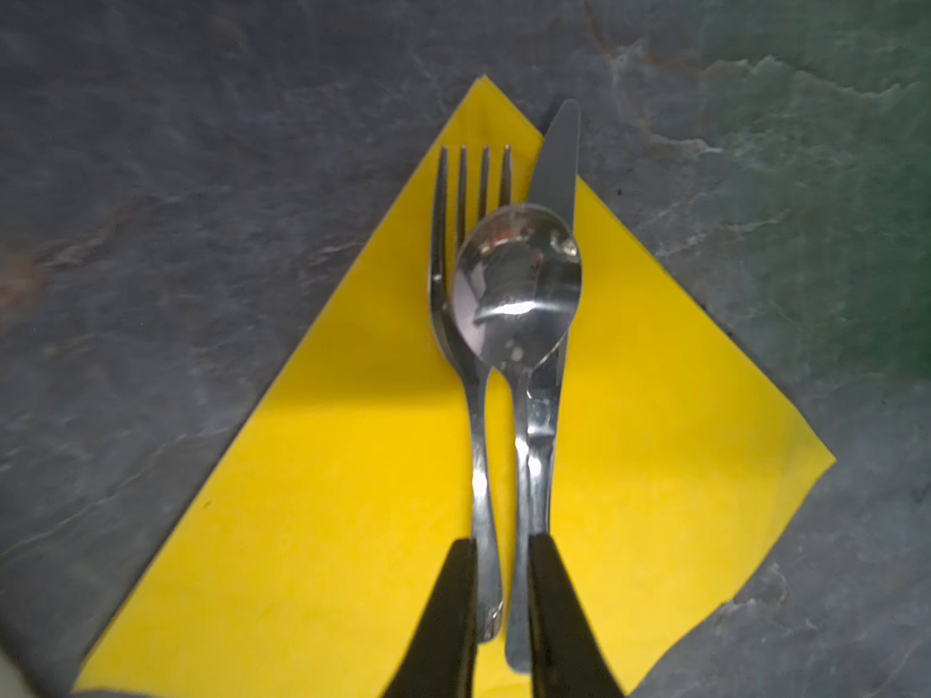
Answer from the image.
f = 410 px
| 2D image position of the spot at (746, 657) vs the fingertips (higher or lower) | lower |
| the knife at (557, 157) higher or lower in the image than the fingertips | higher |
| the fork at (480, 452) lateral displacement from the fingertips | left by 0.3 centimetres |
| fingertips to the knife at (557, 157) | right by 1.9 centimetres, up by 7.7 centimetres, forward by 5.5 centimetres |
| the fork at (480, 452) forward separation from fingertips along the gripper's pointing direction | 3.9 centimetres |
